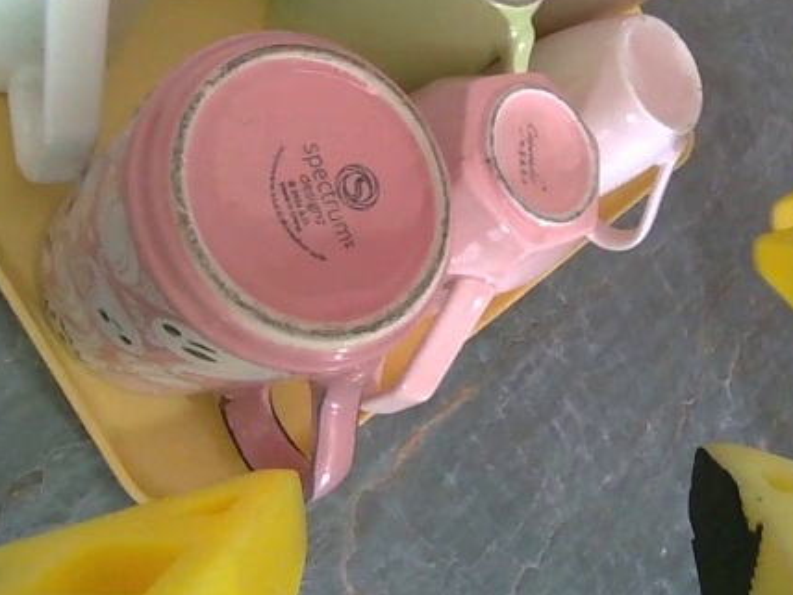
What horizontal direction, left or right, takes the pink mug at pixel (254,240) to the handle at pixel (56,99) in this picture?
(A) left
(B) right
Answer: A
Moving the gripper 20 centimetres ahead, are its fingertips left short of the handle?
(A) Yes
(B) No
Answer: B
Considering only up and down in the image, which one takes the gripper toward the handle?
(A) down
(B) up
Answer: B
Relative to the photo, should the handle be pushed down or up so it arrives at the pink mug?
(A) up
(B) down
Answer: B
